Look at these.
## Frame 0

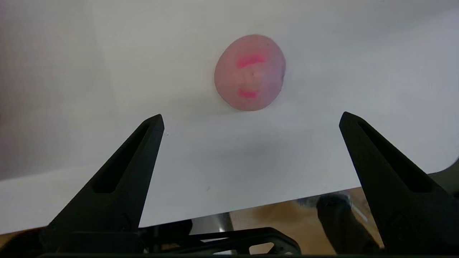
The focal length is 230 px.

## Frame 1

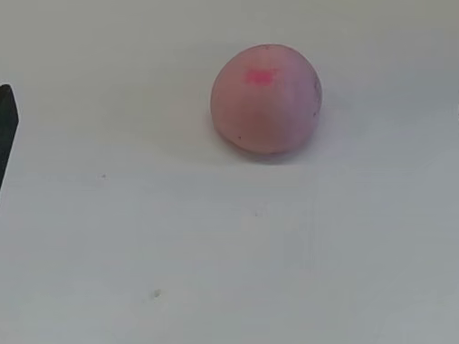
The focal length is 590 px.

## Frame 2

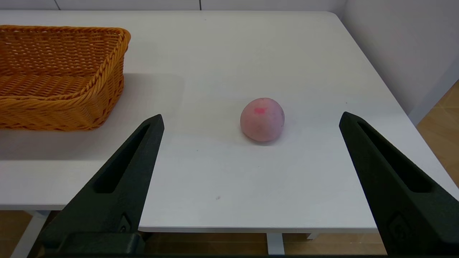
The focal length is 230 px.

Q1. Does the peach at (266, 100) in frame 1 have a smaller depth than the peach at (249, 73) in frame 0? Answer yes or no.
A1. No

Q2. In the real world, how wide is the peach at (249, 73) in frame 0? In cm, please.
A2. 7.5 cm

